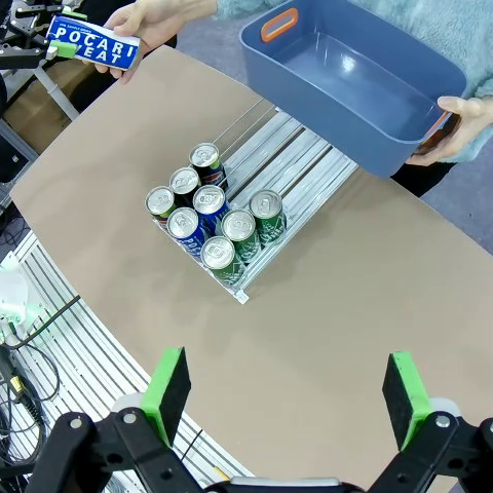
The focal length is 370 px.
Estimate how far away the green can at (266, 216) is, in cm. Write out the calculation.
Physical span ~ 4.4 cm
Opposite edges: (255, 220), (282, 211)
Span in pixels = sqrt((282 - 255)**2 + (220 - 211)**2) = 28 px
Distance = focal length * physical span / span in pixels = 370 * 4.4 / 28 = 58.1 cm
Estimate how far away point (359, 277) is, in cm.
65.6
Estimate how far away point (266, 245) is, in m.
0.674
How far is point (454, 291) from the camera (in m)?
0.636
